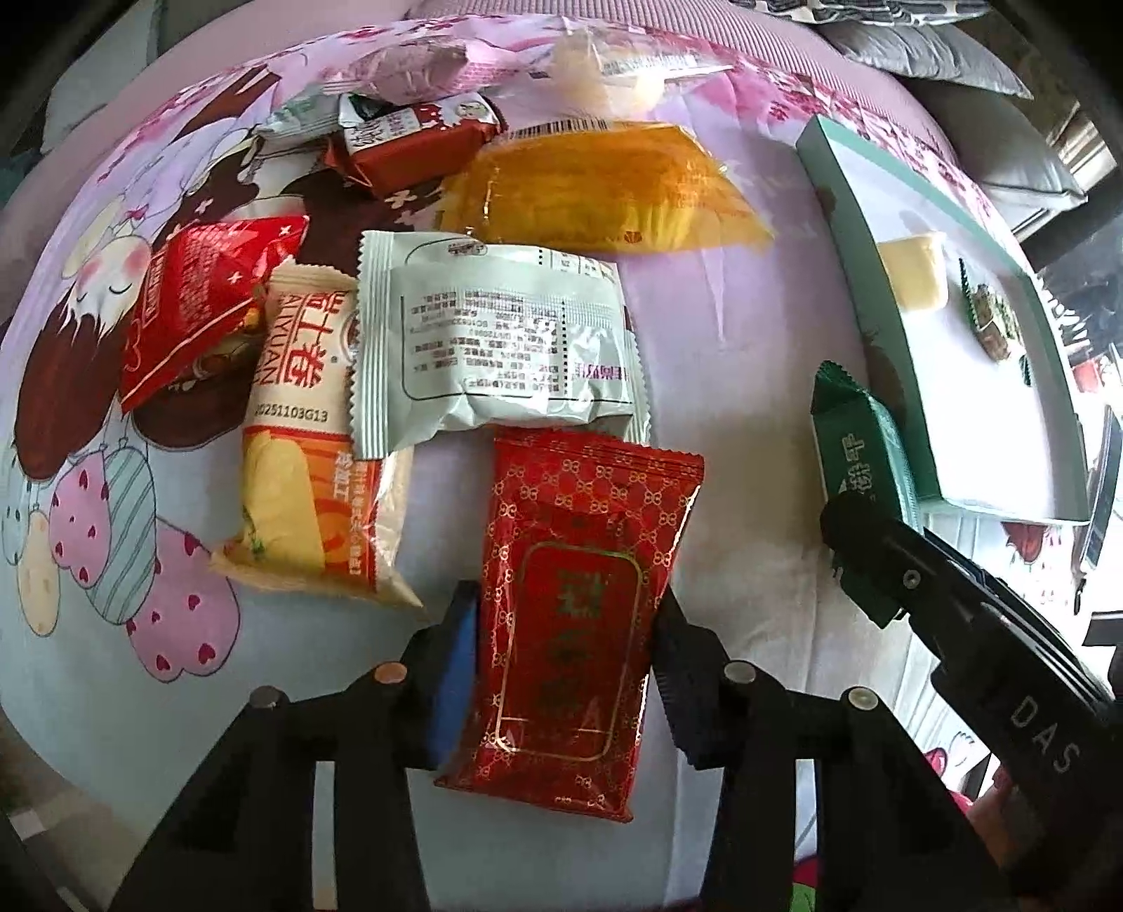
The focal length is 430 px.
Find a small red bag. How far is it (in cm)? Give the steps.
Pixel: (587, 520)
Opposite edges: (482, 602), (649, 637)
Size in the image = √((649 − 482)² + (637 − 602)²) = 171 px
True size ≈ 4.3 cm
Depth = focal length × true size ÷ size in the image = 430 × 4.3 ÷ 171 = 10.8 cm
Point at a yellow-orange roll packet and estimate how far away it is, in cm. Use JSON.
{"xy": [321, 514], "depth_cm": 10.2}
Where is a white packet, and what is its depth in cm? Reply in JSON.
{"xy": [474, 334], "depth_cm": 10.6}
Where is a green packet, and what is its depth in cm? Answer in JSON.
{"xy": [840, 416], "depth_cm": 11.6}
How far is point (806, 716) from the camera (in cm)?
5.8
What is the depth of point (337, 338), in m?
0.106
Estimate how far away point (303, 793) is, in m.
0.051
